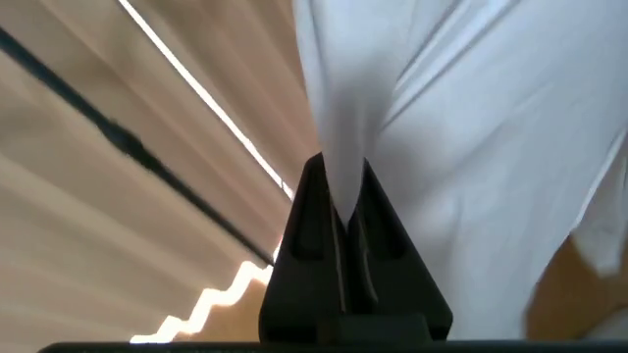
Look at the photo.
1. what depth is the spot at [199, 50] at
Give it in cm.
67.4 centimeters from the camera.
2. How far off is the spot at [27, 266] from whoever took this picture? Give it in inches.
Roughly 32.2 inches from the viewpoint.
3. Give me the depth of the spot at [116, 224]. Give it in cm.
84.4 centimeters from the camera.
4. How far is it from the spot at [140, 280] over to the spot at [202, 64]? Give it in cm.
Around 73.7 centimeters.
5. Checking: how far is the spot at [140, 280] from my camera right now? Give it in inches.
About 40.1 inches.
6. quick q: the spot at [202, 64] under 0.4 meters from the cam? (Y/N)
N
